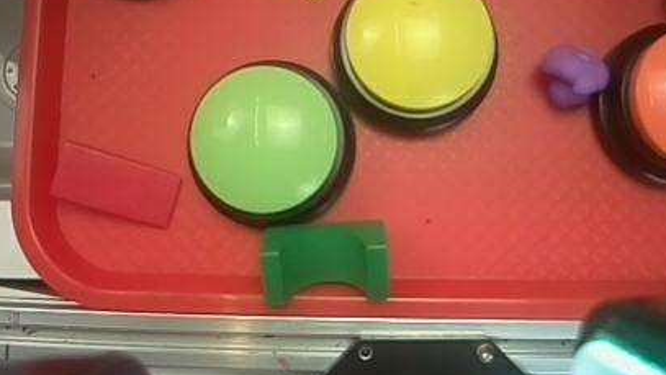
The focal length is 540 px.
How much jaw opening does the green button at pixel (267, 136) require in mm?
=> 80
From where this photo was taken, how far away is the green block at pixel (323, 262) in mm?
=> 273
